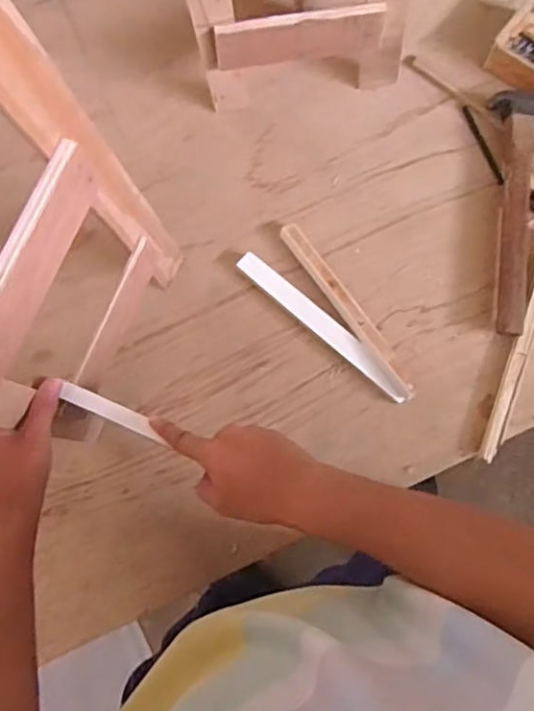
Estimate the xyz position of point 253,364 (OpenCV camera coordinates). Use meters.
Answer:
(-0.016, 0.009, 0.708)

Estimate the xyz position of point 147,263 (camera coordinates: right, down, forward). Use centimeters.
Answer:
(-12.5, -9.7, 63.3)

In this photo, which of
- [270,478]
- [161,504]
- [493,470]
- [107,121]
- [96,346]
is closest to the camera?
[270,478]

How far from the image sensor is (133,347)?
0.714m

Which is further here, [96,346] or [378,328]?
[378,328]

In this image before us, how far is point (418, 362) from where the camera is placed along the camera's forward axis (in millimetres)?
706

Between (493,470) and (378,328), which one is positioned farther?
(493,470)

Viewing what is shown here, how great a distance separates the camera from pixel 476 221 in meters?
0.731

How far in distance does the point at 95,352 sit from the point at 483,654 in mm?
427

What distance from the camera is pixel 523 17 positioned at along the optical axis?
751 millimetres

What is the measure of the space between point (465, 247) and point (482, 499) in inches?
32.92

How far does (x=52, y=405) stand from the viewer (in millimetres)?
539

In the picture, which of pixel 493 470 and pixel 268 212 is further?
pixel 493 470

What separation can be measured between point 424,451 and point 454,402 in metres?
0.067

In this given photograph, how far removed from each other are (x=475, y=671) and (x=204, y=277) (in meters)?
0.519

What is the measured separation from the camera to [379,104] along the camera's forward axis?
0.769 meters

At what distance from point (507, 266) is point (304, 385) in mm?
275

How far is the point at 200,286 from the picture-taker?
2.405 ft

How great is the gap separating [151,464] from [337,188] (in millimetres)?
404

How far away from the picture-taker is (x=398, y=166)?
75.6cm

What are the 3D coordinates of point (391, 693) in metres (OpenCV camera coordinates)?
(0.061, 0.164, 0.301)

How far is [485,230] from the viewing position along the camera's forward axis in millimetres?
727

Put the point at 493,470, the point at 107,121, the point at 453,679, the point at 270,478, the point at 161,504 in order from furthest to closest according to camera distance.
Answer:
the point at 493,470 > the point at 107,121 > the point at 161,504 > the point at 270,478 > the point at 453,679
